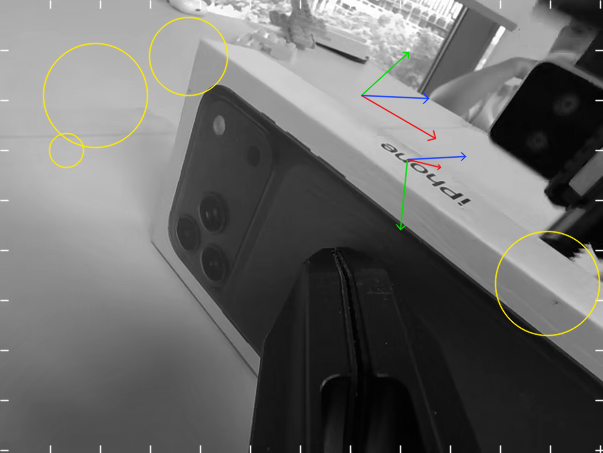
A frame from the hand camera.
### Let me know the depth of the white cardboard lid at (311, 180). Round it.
11 cm.

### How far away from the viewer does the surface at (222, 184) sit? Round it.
13 cm.

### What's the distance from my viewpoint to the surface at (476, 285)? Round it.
9 cm.

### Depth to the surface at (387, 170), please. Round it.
9 cm.

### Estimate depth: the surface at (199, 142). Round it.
13 cm.

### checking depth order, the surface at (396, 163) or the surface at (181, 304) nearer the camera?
The surface at (396, 163).

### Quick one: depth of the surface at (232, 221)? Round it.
13 cm.

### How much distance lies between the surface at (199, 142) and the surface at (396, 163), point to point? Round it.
7 cm.

